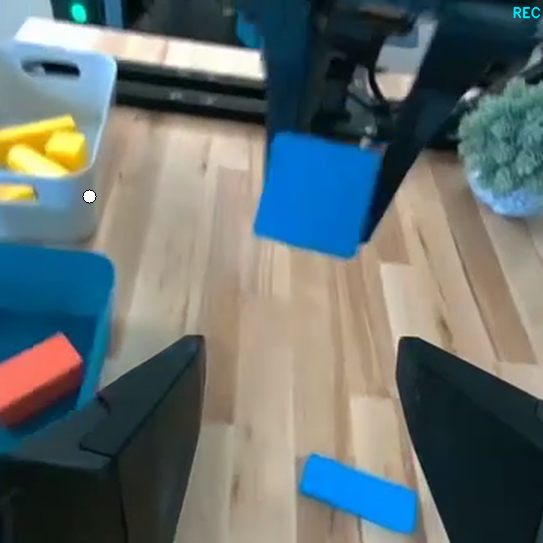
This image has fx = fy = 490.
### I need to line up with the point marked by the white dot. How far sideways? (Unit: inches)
6.2 in left

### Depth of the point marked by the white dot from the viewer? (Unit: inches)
15.9 in

